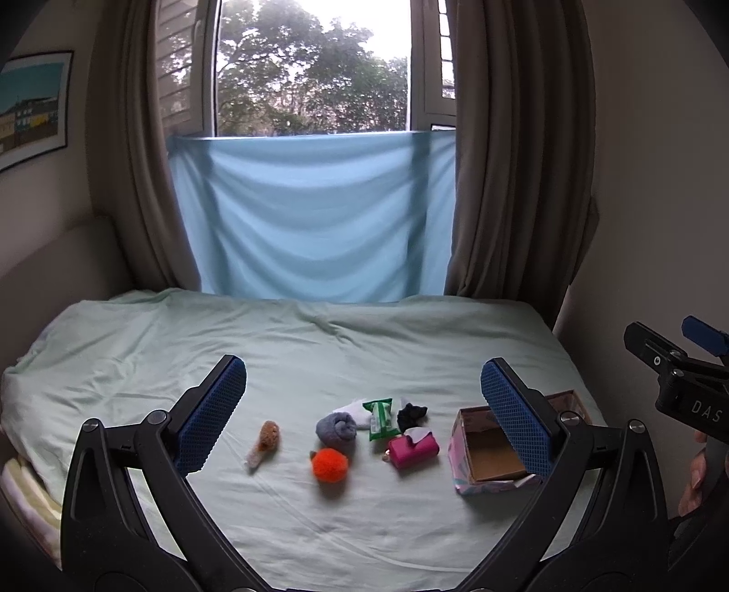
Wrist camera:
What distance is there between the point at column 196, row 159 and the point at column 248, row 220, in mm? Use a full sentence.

The segment joining the point at column 196, row 159 and the point at column 248, row 220 has a length of 380 mm.

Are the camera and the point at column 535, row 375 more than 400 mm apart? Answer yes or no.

yes

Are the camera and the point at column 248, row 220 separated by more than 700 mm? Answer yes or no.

yes

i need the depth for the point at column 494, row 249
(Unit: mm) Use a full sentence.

The point at column 494, row 249 lies at roughly 904 mm from the camera.

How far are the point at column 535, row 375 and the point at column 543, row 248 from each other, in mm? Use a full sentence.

Measured point to point, the point at column 535, row 375 and the point at column 543, row 248 are 525 mm apart.

